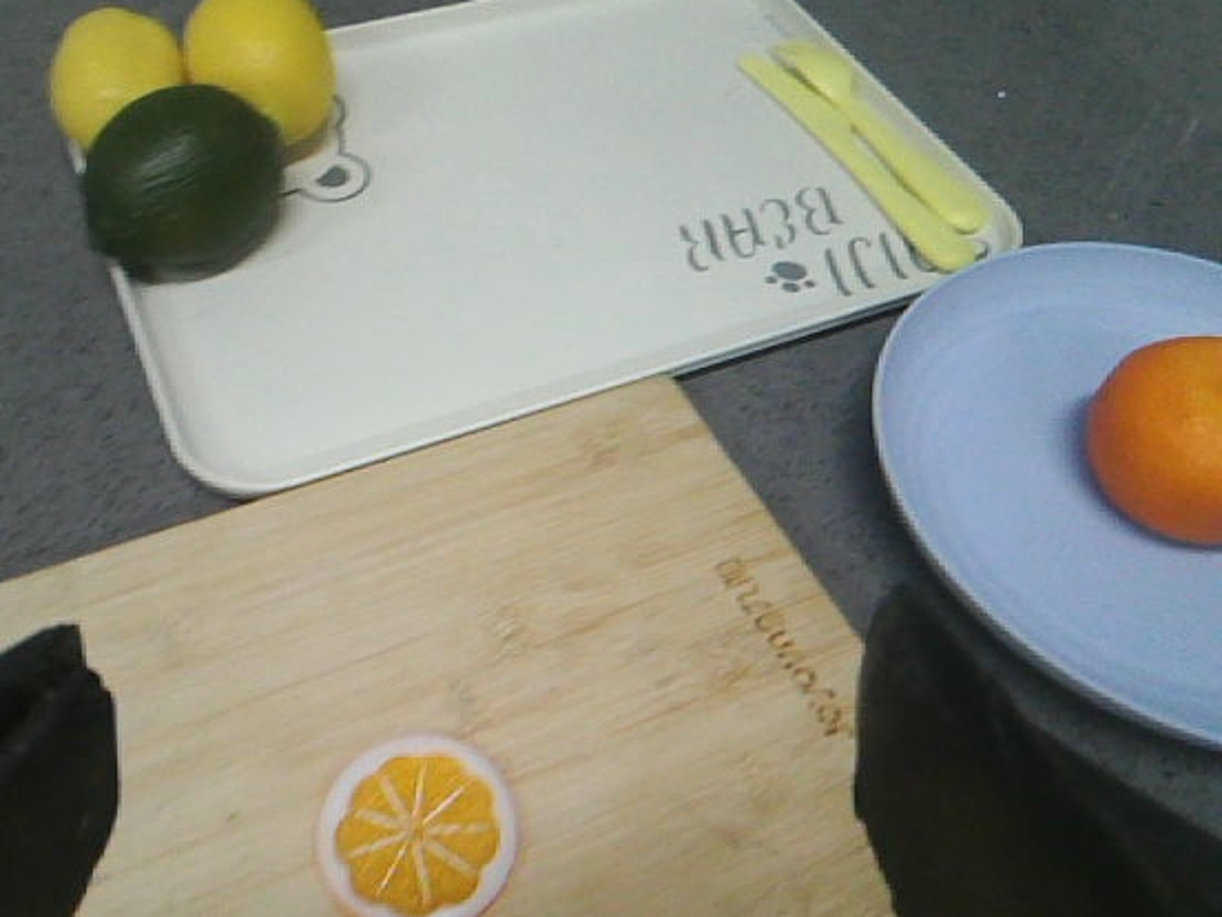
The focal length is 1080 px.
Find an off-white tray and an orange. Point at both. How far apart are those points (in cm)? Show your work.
Off-white tray: pixel (554, 204), depth ≈ 49.4 cm
Orange: pixel (1156, 415), depth ≈ 37.0 cm
Gap across the image ≈ 22.4 cm
Depth gap = 49.4 - 37.0 = 12.4 cm
Distance = sqrt(gap across the image^2 + depth gap^2) = sqrt(22.4^2 + 12.4^2) = 25.6 cm
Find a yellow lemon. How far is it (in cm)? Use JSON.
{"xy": [118, 56], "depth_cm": 45.7}
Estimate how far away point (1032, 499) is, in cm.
40.7
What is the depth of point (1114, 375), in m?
0.391
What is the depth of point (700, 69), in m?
0.558
